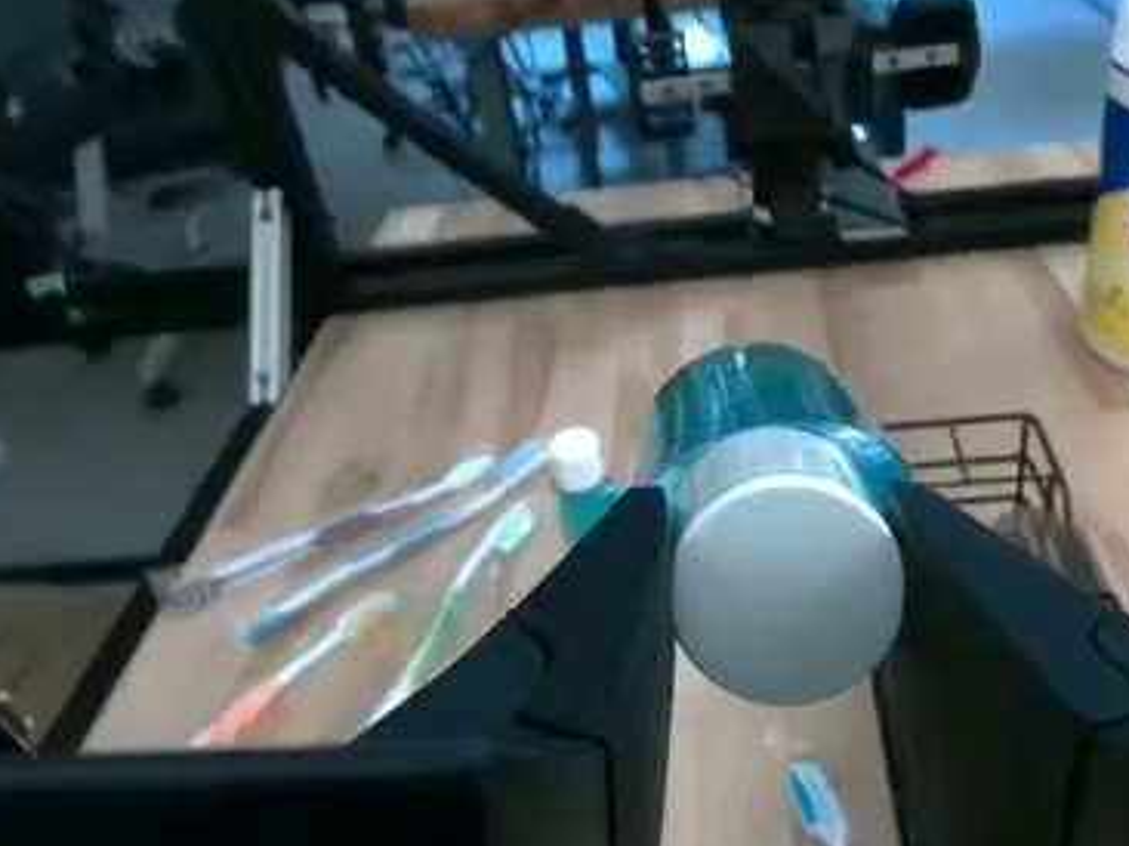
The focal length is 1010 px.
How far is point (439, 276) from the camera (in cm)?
76.3
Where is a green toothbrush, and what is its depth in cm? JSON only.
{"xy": [501, 544], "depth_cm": 52.8}
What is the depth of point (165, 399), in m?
2.220
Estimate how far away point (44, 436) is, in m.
2.170
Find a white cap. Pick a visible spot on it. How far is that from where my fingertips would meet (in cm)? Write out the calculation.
Where the fingertips would meet: at (793, 538), depth: about 10.9 cm
White cap: at (788, 557), depth: about 9.2 cm
Forward = object depth - fingertip depth = 9.2 - 10.9 = -1.7 cm
Right of the fingertips: about -0.2 cm
Down from the fingertips: about -0.1 cm
Distance = sqrt(forward^2 + right^2 + down^2) = sqrt((-1.7)^2 + (-0.2)^2 + (-0.1)^2) = 1.7 cm
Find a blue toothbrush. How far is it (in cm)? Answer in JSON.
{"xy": [522, 464], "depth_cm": 57.9}
